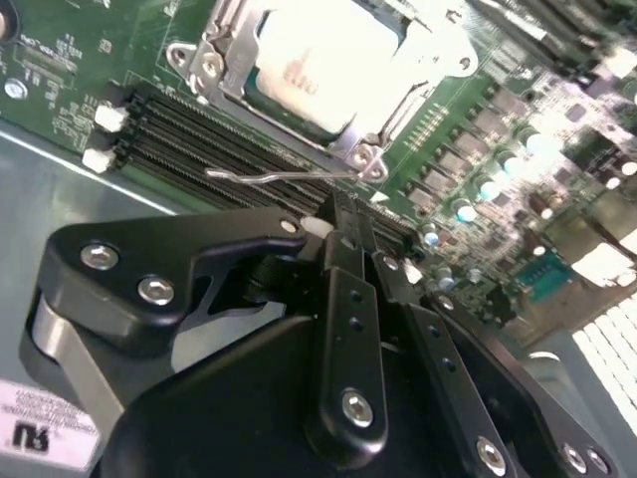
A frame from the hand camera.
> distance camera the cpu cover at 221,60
14.6 cm
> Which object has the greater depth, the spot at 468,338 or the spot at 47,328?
the spot at 468,338
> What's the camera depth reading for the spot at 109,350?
6.7 cm
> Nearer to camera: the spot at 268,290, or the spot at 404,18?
the spot at 268,290
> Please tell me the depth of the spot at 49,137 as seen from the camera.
17.0 cm
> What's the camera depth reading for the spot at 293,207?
18.8 cm
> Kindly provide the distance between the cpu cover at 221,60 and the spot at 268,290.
9.1 cm
